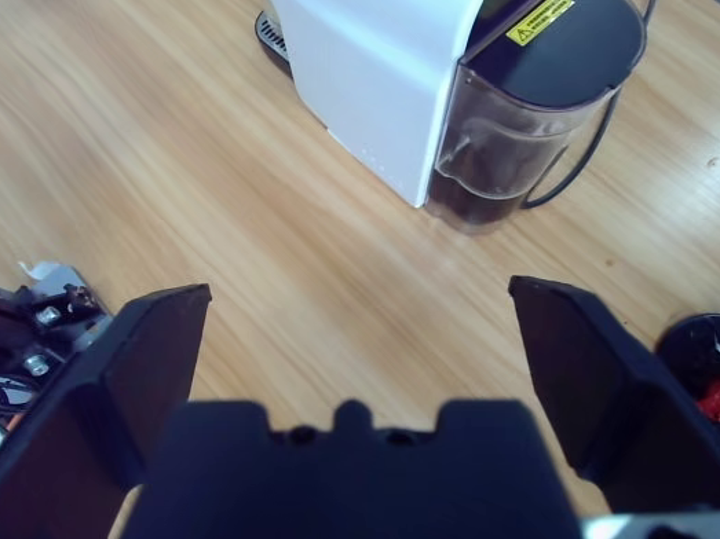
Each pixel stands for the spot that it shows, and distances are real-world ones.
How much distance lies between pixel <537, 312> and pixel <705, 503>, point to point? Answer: Around 5.8 cm.
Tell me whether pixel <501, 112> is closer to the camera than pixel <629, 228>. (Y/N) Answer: Y
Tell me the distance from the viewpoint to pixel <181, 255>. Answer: I'd estimate 38.4 cm.
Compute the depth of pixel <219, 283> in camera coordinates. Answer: Roughly 37.4 cm from the viewpoint.
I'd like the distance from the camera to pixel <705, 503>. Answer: Looks like 6.2 cm.
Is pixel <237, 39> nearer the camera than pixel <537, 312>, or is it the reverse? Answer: The nearer one is pixel <537, 312>.
